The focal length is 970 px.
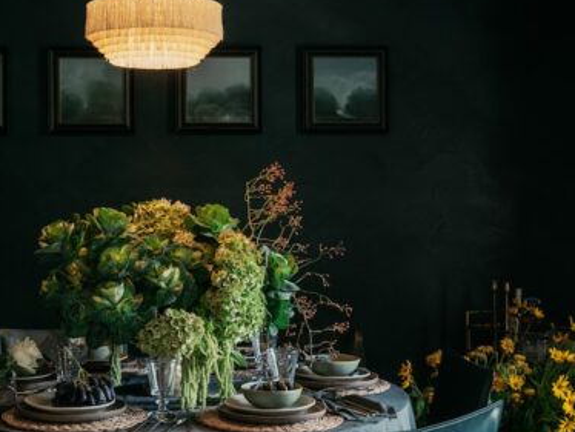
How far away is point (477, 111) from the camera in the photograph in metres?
4.53

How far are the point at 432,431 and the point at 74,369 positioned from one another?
940 millimetres

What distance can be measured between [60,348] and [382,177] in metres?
2.31

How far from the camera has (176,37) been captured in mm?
2944

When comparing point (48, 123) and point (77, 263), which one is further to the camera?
point (48, 123)

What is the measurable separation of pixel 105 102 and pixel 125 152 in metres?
0.25

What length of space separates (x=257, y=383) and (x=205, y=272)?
1.15ft

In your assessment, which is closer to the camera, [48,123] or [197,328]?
[197,328]

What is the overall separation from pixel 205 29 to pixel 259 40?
4.80 ft

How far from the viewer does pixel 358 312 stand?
14.7ft

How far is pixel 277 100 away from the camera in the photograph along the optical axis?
14.5 ft

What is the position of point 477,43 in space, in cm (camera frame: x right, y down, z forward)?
(86, -78, 453)

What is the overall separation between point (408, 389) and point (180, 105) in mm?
1576

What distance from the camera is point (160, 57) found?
10.1ft

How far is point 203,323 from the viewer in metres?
2.41

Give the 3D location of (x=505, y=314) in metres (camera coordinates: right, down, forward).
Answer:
(0.96, 0.44, 4.50)

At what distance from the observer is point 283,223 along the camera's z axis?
4347 millimetres

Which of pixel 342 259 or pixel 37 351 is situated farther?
pixel 342 259

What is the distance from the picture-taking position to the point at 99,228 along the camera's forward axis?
244 centimetres

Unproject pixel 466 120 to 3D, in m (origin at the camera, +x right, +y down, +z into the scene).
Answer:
(0.81, -0.43, 4.53)

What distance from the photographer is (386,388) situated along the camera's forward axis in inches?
114
